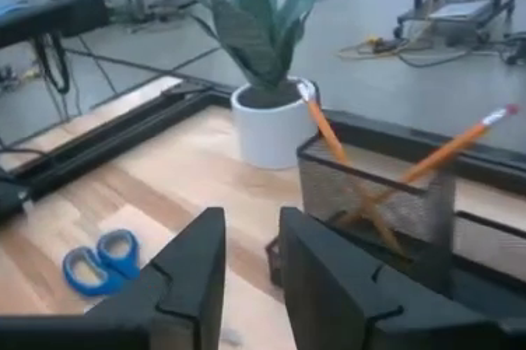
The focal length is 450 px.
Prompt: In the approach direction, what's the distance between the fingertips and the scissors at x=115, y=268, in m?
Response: 0.251 m

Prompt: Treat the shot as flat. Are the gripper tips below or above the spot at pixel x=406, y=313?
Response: above

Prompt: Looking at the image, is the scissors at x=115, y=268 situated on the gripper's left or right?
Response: left

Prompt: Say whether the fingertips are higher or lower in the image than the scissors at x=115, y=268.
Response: higher

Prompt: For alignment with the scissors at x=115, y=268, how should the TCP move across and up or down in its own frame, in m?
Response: left 0.096 m; down 0.194 m

